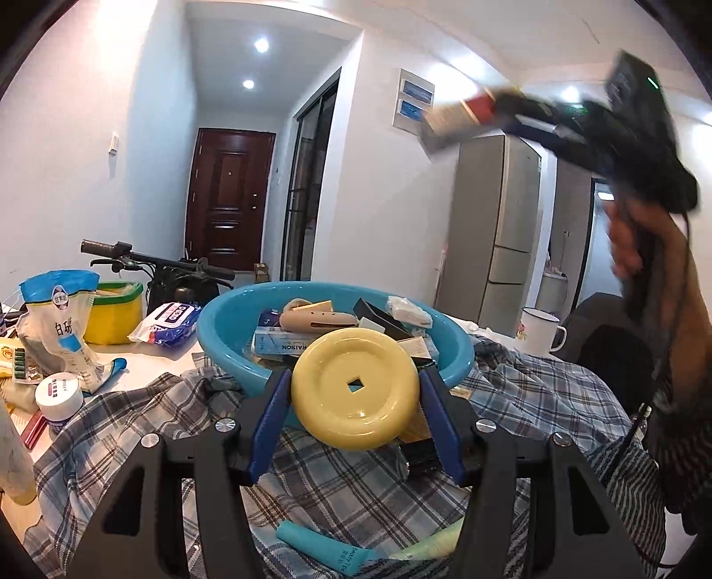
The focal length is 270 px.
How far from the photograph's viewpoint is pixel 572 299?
8.363ft

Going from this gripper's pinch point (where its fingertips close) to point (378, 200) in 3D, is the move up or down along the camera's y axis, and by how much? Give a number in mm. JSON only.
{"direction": "up", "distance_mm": 674}

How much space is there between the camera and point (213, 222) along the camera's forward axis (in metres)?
3.485

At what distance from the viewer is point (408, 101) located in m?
1.505

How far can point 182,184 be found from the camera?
265.9 cm

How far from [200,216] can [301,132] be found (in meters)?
1.915

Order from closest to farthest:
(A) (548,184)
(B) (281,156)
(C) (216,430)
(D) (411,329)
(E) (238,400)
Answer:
(C) (216,430) < (E) (238,400) < (D) (411,329) < (A) (548,184) < (B) (281,156)

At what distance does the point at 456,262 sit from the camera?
6.280ft

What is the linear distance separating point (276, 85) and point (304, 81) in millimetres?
377

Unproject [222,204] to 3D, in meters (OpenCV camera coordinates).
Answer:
(-1.932, -1.399, 3.462)

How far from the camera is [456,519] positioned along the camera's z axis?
16.9 cm

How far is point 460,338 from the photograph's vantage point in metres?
0.329

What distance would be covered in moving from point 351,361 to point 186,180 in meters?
3.927

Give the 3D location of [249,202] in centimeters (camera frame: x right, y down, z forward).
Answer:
(-156.4, -144.9, 364.4)

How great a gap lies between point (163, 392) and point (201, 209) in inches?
155.47

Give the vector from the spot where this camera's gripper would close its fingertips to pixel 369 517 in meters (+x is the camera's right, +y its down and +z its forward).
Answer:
(0.011, 0.142, 0.042)

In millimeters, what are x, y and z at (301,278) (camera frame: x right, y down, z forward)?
(-528, -220, 2618)

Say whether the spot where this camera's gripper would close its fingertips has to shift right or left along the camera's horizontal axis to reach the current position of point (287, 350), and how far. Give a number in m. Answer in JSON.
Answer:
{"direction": "left", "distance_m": 0.067}

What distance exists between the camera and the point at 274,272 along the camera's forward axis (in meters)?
3.356

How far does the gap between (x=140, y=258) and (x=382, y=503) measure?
74.0 cm

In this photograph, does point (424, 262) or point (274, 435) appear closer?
point (274, 435)

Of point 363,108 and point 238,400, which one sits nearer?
point 238,400

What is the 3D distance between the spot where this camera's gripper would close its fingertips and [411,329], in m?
0.261

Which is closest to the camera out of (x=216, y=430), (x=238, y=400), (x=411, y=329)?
(x=216, y=430)

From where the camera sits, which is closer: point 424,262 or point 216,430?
point 216,430

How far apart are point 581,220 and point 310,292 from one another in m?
3.510

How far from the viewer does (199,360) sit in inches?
13.99
